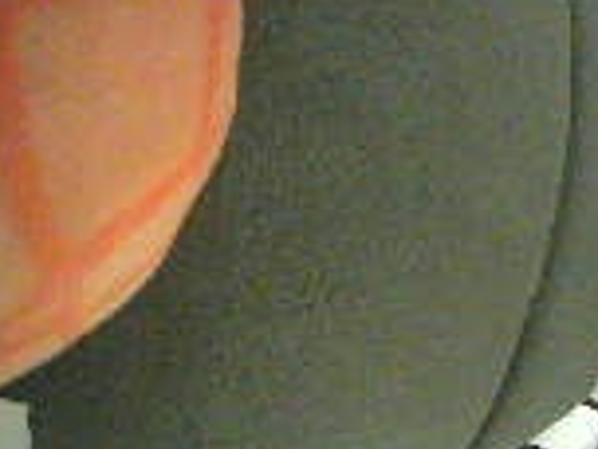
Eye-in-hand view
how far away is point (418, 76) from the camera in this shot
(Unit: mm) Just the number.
123

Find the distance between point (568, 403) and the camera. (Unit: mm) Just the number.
306

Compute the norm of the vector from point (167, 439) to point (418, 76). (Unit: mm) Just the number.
198

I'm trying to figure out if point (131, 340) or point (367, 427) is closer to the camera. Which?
point (131, 340)

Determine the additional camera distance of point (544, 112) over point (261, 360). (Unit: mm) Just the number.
46

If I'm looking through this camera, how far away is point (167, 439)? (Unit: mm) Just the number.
106

